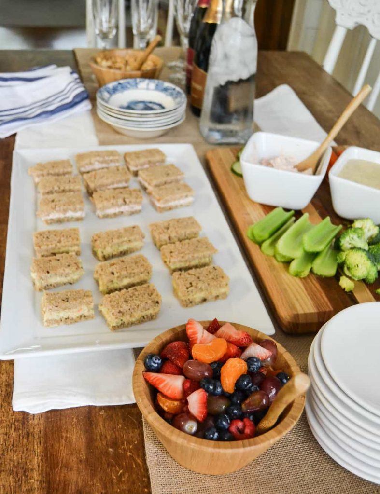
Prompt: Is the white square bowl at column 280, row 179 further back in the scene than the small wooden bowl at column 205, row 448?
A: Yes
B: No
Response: A

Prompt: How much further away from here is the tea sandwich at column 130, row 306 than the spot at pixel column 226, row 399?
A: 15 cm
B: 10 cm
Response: A

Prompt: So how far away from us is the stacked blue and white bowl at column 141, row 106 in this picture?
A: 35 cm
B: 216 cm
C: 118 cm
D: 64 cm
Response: C

